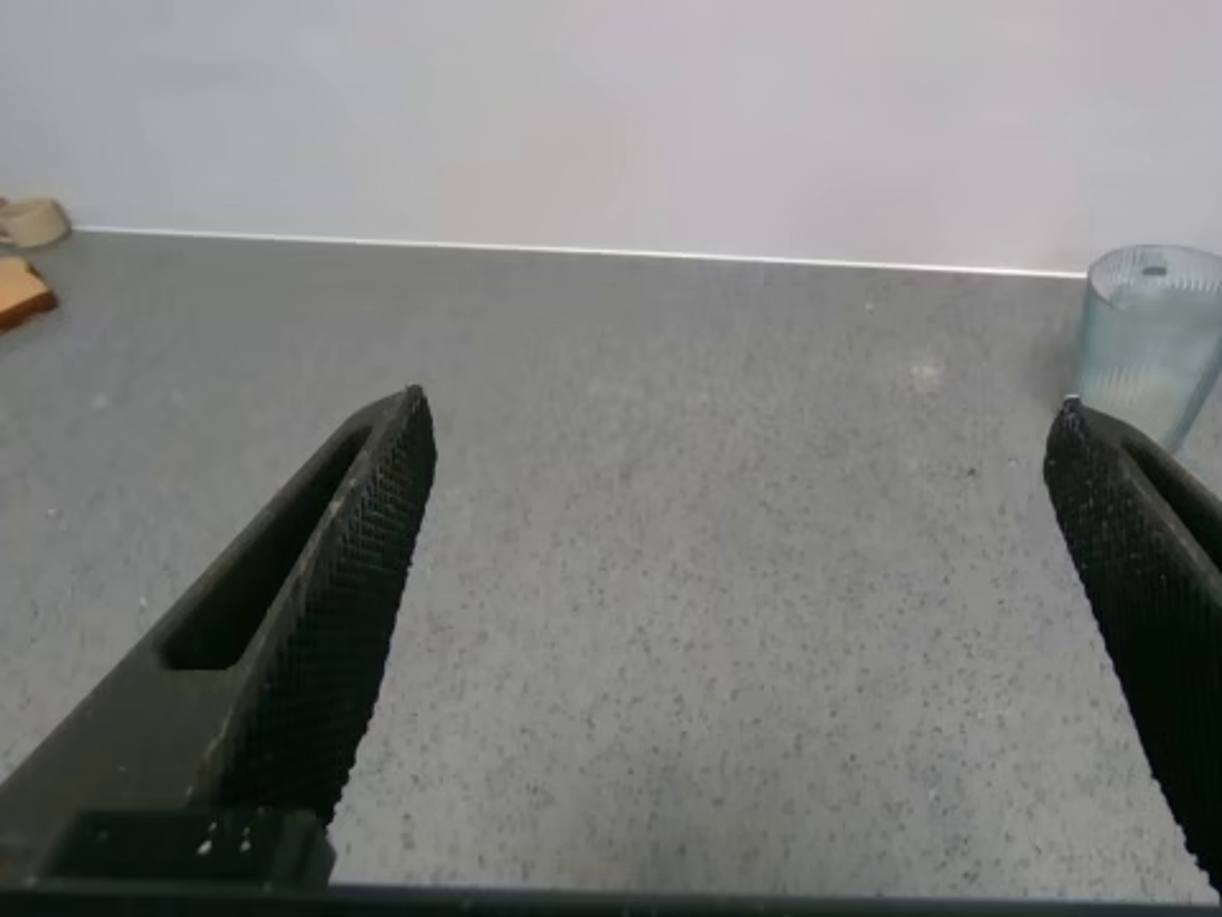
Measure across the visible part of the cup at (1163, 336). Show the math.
Real size ≈ 8.1 cm
Edge pixels: (1085, 295), (1220, 367)
Size in the image = √((1220 − 1085)² + (367 − 295)²) = 153 px
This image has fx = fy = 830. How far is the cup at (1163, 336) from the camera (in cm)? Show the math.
Distance = focal length × real size ÷ size in the image = 830 × 8.1 ÷ 153 = 43.9 cm
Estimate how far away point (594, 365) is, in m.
0.640
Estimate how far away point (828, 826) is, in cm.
36.7
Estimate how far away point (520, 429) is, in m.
0.592
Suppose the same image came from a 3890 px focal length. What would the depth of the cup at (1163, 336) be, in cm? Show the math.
Distance = focal length × real size ÷ size in the image = 3890 × 8.1 ÷ 153 = 205.9 cm
